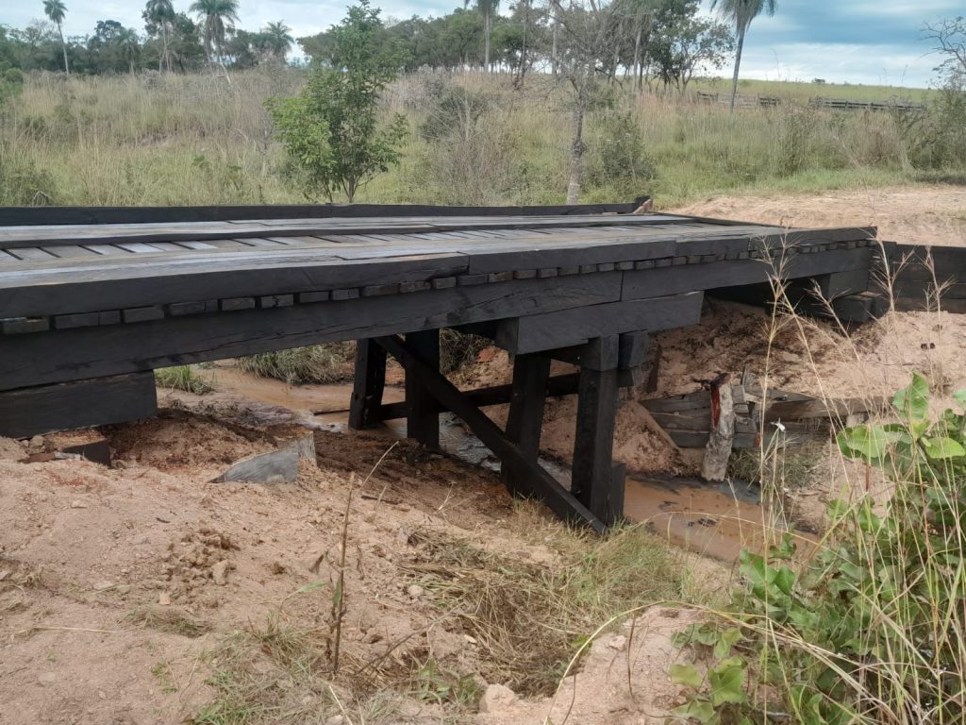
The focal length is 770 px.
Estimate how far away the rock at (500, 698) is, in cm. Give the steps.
Edge pixels: (480, 698), (516, 698)
Real size ~ 10.2 cm
Apparent size = 516 - 480 = 36 px
Distance = focal length * real size / apparent size = 770 * 10.2 / 36 = 218.2 cm
